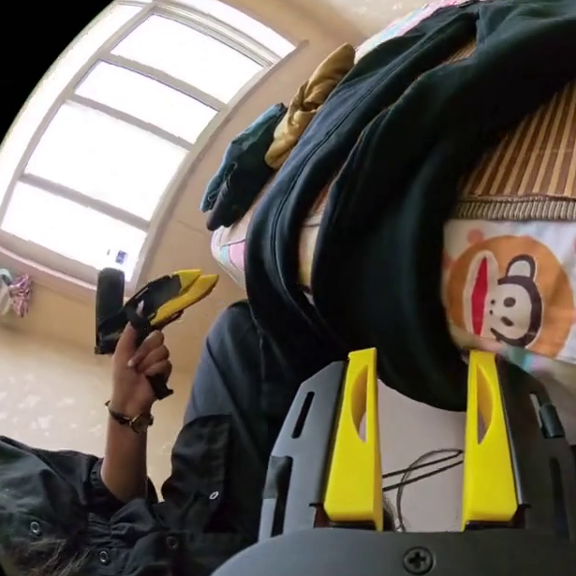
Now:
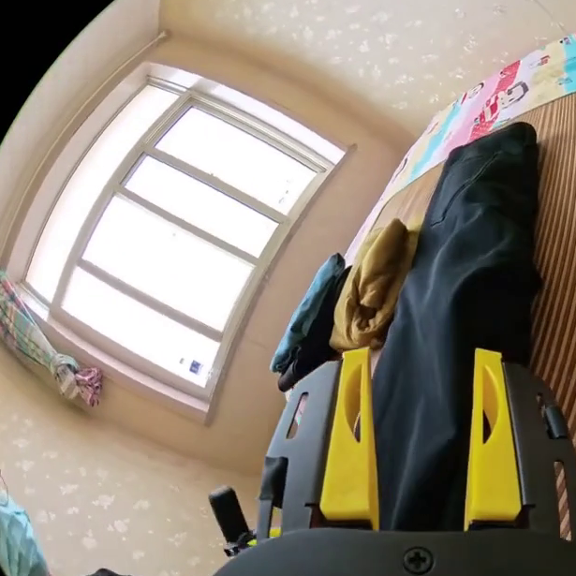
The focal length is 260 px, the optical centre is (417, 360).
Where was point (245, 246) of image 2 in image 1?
[183, 133]
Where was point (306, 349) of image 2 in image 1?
[242, 164]
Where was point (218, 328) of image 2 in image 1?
[147, 218]
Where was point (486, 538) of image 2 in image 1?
on the gripper
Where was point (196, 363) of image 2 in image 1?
[122, 253]
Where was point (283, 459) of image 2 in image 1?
on the gripper
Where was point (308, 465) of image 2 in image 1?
on the gripper
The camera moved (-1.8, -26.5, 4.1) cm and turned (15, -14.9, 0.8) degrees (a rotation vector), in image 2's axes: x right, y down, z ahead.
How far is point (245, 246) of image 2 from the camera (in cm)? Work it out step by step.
Match in image 1: (183, 133)
Lens distortion: too large to triangulate
Estimated depth ~ 118.8 cm
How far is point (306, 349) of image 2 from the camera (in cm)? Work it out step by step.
Match in image 1: (242, 164)
Lens distortion: too large to triangulate
Estimated depth ~ 52.1 cm
